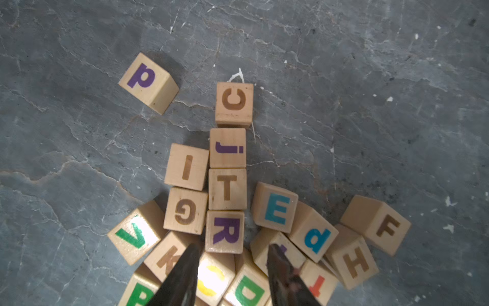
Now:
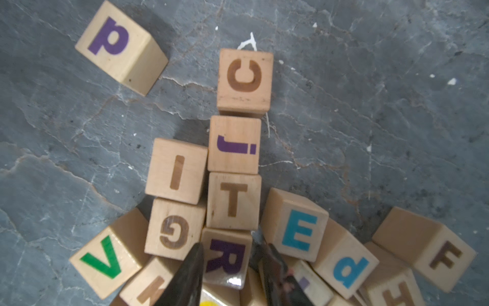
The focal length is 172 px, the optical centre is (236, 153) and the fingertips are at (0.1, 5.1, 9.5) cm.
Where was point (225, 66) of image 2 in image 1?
[220, 93]
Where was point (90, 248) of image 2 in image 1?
[123, 225]
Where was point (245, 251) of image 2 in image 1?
[240, 223]
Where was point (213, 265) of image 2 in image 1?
[218, 237]
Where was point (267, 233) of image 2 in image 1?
[255, 215]
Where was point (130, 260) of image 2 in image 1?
[152, 234]
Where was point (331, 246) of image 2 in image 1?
[301, 221]
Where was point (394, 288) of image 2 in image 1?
[351, 252]
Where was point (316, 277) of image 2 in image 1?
[292, 245]
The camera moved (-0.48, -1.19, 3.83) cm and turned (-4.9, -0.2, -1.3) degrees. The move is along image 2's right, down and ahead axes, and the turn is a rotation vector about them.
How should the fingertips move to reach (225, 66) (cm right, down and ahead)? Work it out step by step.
Match in image 1: (220, 93)
Lens distortion: small
With the camera's turn undone = (220, 93) rotated by (4.9, 0.2, 1.3) degrees = (222, 76)
Disparity in y = 76 - 66 = 10 px
Pixels from centre = 76 - 153 = -77 px
Depth = (focal length × move down - pixels from centre × move ahead) / disparity = (172 × (-1.19) - (-77) × 3.83) / 10 = (-204.68 - (-294.91)) / 10 = 90.23 / 10 = 9.0 cm
Right of the camera ≈ -0.6 cm
Down from the camera ≈ -4.3 cm
From the fingertips = (right, down, depth) - fingertips = (-0.6, -4.3, 9.0) - (0.1, 5.1, 9.5) = (-0.7, -9.4, -0.5) cm
Between the fingers? no
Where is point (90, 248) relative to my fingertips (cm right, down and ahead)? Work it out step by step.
Match in image 1: (123, 225)
Lens distortion: small
With the camera's turn undone = (123, 225) rotated by (4.9, 0.2, 1.3) degrees = (126, 206)
Disparity in y = 206 - 248 = -42 px
Pixels from centre = 206 - 153 = 53 px
Depth = (focal length × move down - pixels from centre × move ahead) / disparity = (172 × (-1.19) - 53 × 3.83) / (-42) = (-204.68 - 202.99) / (-42) = -407.67 / (-42) = 9.7 cm
Right of the camera ≈ -8.3 cm
Down from the camera ≈ 5.0 cm
From the fingertips = (right, down, depth) - fingertips = (-8.3, 5.0, 9.7) - (0.1, 5.1, 9.5) = (-8.4, -0.1, 0.2) cm
Between the fingers? no
